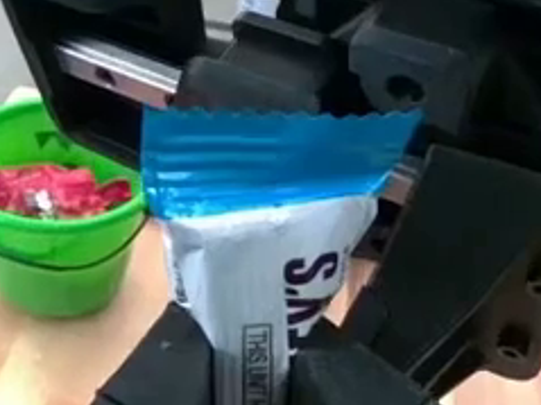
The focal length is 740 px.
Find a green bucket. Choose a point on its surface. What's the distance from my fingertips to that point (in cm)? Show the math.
Where the fingertips would meet: at (241, 337), depth ≈ 11.0 cm
Green bucket: at (55, 259), depth ≈ 53.7 cm
Ahead = object depth - fingertip depth = 53.7 - 11.0 = 42.7 cm
Right of the fingertips ≈ -9.7 cm
Down from the fingertips ≈ 1.7 cm
Straight-line distance = √(ahead² + right² + down²) = √(42.7² + (-9.7)² + 1.7²) = 43.8 cm
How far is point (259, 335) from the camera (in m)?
0.09
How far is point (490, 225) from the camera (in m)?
0.11
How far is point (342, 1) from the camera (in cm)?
13.7
